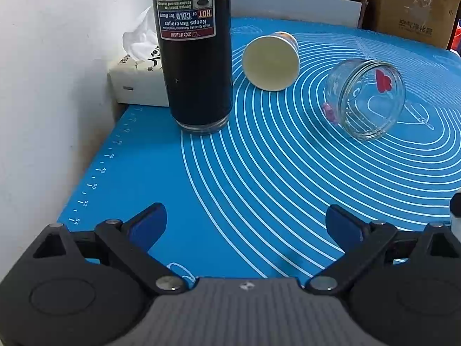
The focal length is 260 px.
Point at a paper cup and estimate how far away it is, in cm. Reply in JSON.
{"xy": [271, 61], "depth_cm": 29.6}
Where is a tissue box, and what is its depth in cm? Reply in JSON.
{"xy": [135, 79], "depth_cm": 27.1}
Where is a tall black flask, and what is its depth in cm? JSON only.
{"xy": [191, 31], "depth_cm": 18.1}
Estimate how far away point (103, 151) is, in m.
0.240
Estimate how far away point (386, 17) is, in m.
0.565
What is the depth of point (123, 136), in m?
0.257
